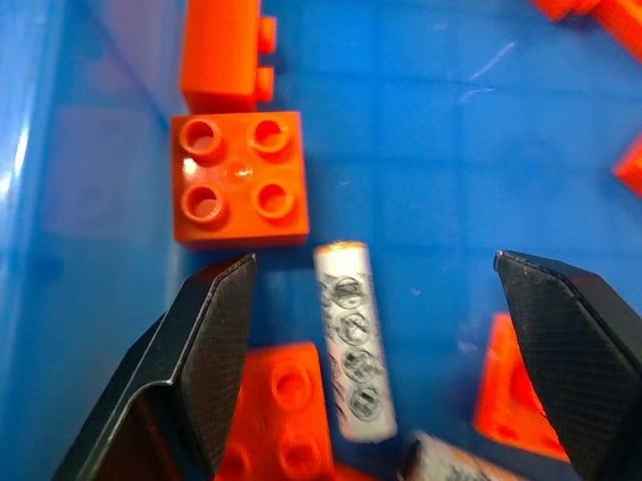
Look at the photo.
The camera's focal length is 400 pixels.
1. Is it more than 19 cm from the camera to the battery at (353, 340)?
A: Yes B: No
B
2. Is it more than 5 cm from the camera to the orange brick at (239, 190)?
A: Yes B: No
A
3. Is it more than 20 cm from the camera to pixel (432, 162)?
A: No B: Yes
A
4. Is it more than 20 cm from the camera to pixel (518, 35)?
A: No B: Yes
A
